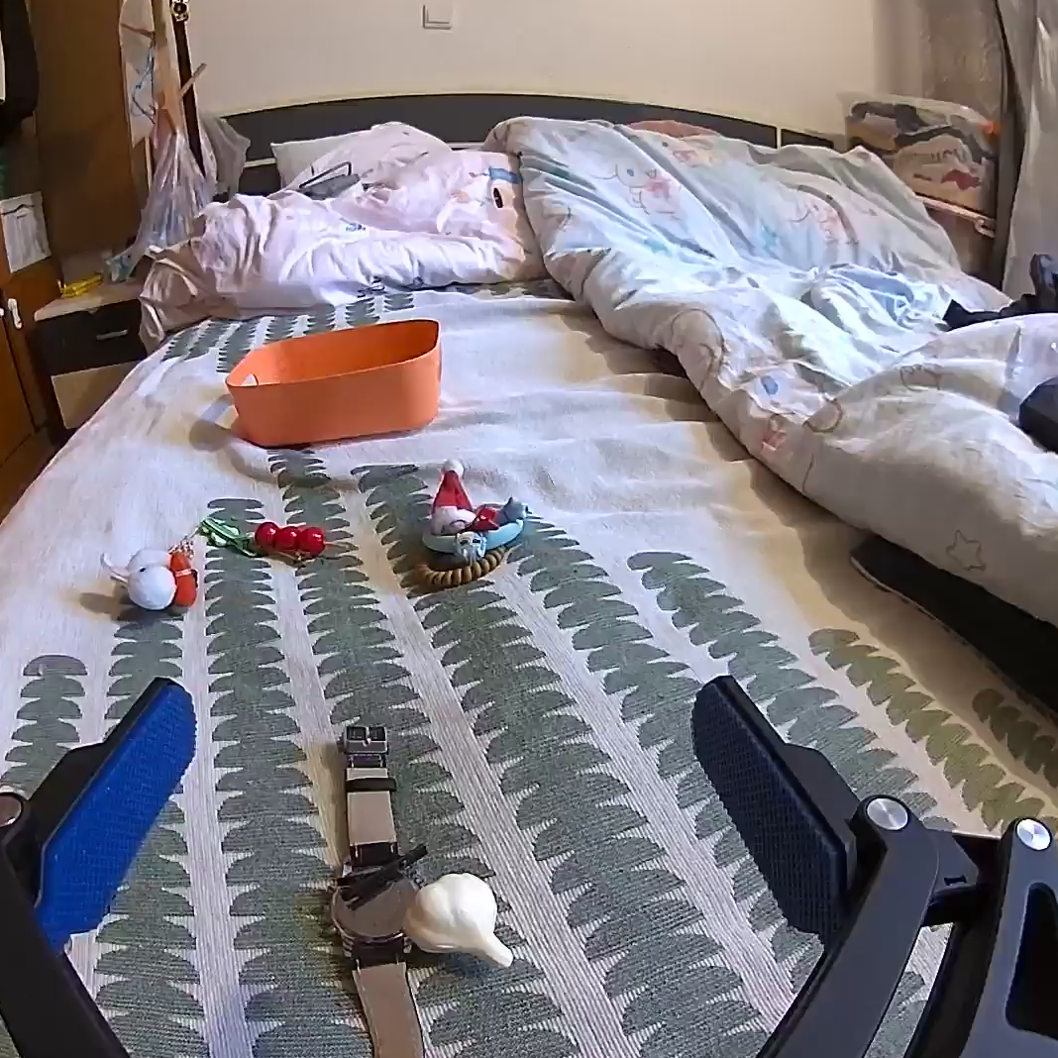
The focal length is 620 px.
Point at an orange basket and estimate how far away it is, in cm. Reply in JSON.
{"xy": [356, 382], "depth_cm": 50.5}
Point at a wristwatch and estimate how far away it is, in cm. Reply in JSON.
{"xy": [372, 897], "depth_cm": 20.4}
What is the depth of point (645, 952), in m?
0.173
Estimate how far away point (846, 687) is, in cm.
26.1
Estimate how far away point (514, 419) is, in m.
0.550
